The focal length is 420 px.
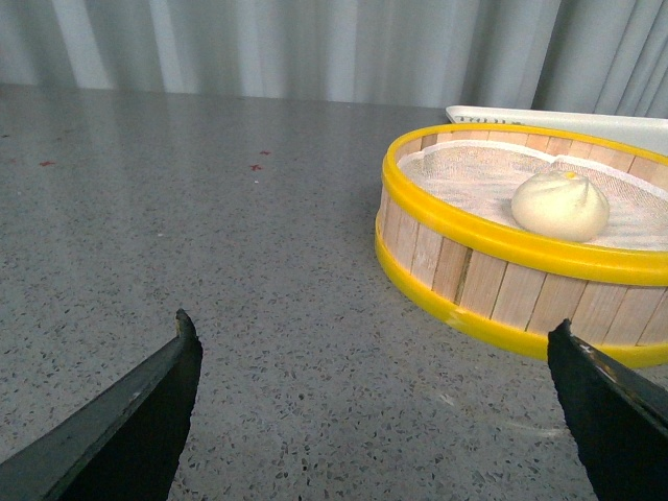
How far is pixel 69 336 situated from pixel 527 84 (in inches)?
29.16

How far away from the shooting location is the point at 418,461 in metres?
0.163

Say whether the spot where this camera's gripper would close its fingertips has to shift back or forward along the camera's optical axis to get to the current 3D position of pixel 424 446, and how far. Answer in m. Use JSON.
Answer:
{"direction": "forward", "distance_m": 0.068}

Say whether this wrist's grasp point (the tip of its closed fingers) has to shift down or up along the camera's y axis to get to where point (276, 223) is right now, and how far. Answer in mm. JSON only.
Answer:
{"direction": "up", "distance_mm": 47}

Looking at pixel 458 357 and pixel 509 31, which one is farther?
pixel 509 31

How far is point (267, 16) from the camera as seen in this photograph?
655 millimetres

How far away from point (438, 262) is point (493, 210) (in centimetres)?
10.1

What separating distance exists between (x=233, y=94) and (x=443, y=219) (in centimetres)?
63.1

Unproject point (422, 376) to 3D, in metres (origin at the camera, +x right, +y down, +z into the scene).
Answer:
(0.043, 0.058, 0.202)

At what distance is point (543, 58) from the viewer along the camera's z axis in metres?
0.679

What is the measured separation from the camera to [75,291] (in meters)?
0.245

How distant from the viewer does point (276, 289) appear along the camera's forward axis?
0.256m

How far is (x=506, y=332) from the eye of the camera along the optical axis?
0.214 m

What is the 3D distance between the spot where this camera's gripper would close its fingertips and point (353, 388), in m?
0.100

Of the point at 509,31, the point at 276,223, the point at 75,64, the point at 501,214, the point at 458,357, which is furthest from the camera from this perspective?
the point at 75,64

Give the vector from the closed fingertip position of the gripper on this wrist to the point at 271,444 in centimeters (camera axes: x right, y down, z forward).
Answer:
(-3.4, 5.4, 6.5)

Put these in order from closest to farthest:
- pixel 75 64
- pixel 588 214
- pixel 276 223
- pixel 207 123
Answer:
1. pixel 588 214
2. pixel 276 223
3. pixel 207 123
4. pixel 75 64

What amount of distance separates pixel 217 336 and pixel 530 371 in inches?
6.34

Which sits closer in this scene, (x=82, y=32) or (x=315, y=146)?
(x=315, y=146)

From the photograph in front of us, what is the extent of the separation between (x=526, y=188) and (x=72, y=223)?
33.2 centimetres

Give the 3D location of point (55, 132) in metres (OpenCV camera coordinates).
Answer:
(-0.342, -0.154, 0.508)

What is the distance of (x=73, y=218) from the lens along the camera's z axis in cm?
32.3

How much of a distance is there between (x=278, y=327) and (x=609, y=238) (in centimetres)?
22.2

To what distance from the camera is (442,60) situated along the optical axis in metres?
0.672

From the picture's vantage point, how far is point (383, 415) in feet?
0.594

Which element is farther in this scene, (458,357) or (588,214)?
(588,214)

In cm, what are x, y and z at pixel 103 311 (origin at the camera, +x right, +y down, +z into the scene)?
(-12.9, 3.1, 23.2)
